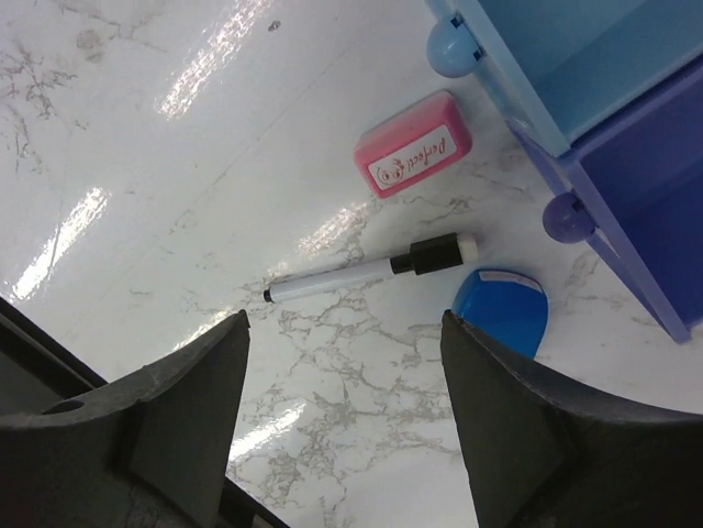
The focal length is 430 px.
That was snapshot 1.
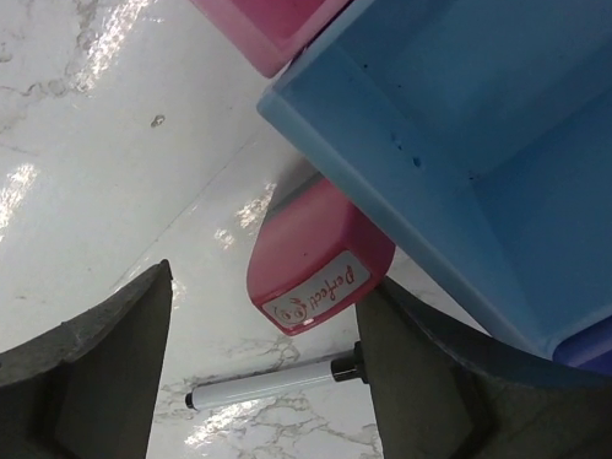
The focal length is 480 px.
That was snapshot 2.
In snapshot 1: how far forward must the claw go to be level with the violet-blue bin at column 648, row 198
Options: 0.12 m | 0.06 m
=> 0.06 m
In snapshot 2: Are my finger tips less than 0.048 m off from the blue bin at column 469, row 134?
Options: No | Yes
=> No
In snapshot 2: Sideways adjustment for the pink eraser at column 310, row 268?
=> Right 0.01 m
